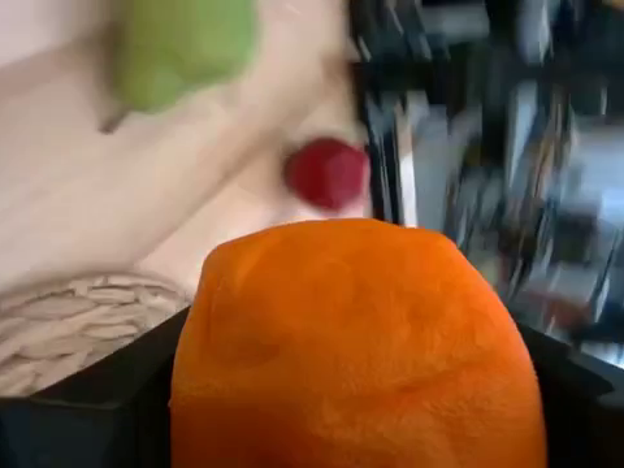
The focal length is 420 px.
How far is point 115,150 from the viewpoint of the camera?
0.842 feet

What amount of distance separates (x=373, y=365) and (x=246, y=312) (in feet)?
0.07

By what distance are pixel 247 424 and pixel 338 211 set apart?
0.36m

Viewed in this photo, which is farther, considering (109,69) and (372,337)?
(109,69)

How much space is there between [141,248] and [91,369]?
0.24 m

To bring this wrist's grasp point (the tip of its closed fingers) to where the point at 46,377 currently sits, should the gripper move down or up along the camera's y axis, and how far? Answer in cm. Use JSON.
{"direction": "down", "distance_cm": 6.2}

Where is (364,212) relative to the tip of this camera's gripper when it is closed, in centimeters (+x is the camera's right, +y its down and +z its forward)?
(6.9, -5.0, 50.6)

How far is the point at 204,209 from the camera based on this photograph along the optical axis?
1.095ft

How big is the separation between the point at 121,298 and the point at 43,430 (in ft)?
0.82

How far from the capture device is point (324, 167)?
1.258ft

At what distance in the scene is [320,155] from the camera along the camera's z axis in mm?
387

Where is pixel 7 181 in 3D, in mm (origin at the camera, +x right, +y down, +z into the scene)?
(-154, -27, 207)

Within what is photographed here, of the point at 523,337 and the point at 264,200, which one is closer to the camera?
the point at 523,337

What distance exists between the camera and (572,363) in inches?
2.77

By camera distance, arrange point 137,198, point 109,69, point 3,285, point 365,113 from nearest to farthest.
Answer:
1. point 3,285
2. point 109,69
3. point 137,198
4. point 365,113

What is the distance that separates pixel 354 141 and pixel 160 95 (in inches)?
13.31

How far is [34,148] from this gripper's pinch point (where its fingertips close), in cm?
19.6

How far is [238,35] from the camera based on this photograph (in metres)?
0.24

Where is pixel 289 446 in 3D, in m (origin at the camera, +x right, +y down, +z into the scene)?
(-0.003, 0.029, 0.058)

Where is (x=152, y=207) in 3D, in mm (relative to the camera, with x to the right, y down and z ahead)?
(-110, -18, 289)

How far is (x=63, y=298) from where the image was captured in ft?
0.77

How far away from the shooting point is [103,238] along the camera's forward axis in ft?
0.85

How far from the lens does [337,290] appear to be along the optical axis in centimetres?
6.8

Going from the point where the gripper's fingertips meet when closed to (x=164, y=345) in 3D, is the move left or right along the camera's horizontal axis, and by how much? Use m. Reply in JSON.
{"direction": "left", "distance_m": 0.033}

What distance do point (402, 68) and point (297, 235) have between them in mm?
483

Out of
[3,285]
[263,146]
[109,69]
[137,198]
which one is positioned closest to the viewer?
[3,285]

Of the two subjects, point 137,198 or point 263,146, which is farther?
point 263,146
